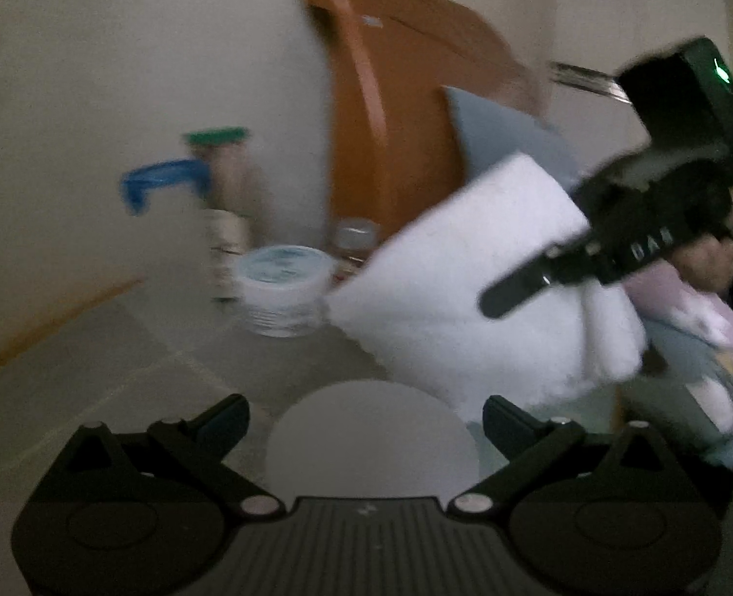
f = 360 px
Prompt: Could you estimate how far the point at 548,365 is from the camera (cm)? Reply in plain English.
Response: Roughly 17.8 centimeters.

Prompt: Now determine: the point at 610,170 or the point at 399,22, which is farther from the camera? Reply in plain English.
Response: The point at 399,22 is the farther one.

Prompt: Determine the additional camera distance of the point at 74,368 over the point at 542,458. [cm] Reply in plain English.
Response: Roughly 18.4 centimeters.

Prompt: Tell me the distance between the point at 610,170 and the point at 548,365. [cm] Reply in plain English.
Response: I'd say 13.3 centimeters.

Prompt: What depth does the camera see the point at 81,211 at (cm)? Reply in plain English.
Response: It's about 31.7 centimeters away.

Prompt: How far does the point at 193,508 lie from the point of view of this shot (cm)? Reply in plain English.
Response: 5.3 centimeters from the camera.

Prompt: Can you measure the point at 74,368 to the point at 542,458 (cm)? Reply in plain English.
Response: They're about 37.3 centimeters apart.

